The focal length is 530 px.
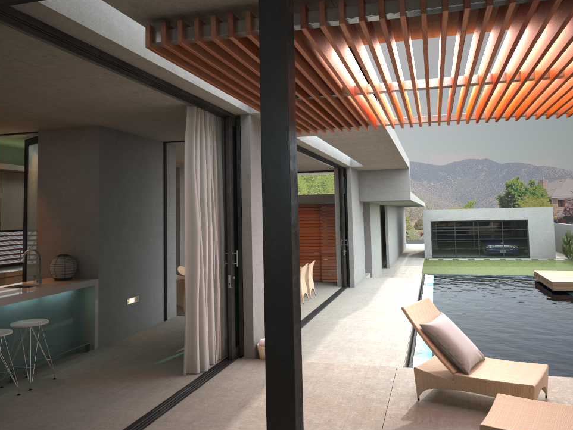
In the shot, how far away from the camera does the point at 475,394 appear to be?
5.09 metres

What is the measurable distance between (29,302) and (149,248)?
7.85ft

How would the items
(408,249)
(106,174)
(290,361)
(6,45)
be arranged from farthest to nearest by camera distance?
(408,249), (106,174), (6,45), (290,361)

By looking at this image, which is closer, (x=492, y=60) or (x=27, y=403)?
(x=492, y=60)

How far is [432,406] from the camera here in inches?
189

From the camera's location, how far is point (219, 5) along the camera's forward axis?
3.05m

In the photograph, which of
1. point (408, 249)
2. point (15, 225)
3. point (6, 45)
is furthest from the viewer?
point (408, 249)

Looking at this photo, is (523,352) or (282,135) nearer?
(282,135)

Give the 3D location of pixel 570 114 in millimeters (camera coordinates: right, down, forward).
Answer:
(3237, -1143, 5956)

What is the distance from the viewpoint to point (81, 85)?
4.87 m

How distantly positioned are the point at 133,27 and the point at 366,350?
18.9ft

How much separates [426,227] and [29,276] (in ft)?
83.6

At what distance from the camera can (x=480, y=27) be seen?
3.07m

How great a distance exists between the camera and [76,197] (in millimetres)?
7122

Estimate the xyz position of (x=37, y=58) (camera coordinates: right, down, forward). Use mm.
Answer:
(-1937, -1219, 3993)

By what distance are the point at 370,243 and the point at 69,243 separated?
1270 centimetres

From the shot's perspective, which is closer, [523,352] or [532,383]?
[532,383]

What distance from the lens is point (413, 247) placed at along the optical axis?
39902 mm

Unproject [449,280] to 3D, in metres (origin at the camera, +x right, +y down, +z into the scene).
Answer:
(4.72, 1.89, 15.52)

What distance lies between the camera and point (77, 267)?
7120 millimetres

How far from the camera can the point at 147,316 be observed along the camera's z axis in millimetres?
8226

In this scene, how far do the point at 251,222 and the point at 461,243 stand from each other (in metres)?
25.9

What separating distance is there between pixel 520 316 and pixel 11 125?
927 cm
